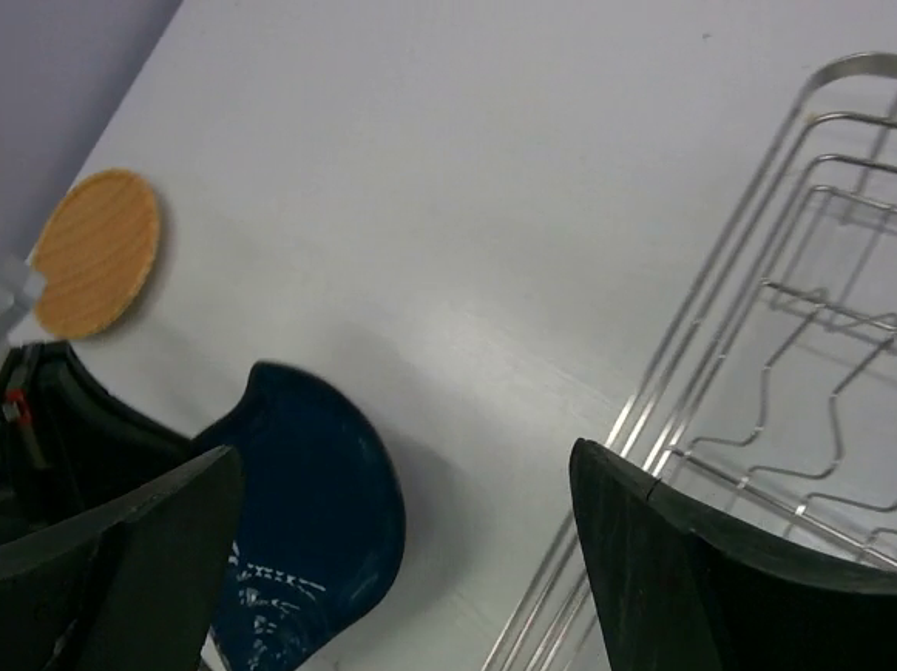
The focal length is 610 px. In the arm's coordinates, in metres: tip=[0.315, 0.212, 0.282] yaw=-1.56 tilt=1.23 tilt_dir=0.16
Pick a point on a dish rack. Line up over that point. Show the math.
Dish rack: pixel (772, 409)
Where the gripper would land: (589, 524)
Offset right in the image ≈ 0.110 m
Offset up in the image ≈ 0.059 m
Image right, in the arm's axes = (cos(yaw), sin(yaw)) = (cos(-1.56), sin(-1.56)) = (0.011, -1.000)
Image up, in the arm's axes = (-sin(yaw), cos(yaw)) = (1.000, 0.011)
Move = offset right × image right + offset up × image up = 0.110 × (0.011, -1.000) + 0.059 × (1.000, 0.011) = (0.060, -0.109) m
New position = tip + move = (0.315, 0.212) + (0.060, -0.109) = (0.375, 0.103) m
Length of the move = √(0.060² + (-0.109)²) = 0.124 m
Lined up to begin with (within 0.02 m)? 0.124 ≥ 0.02, so no
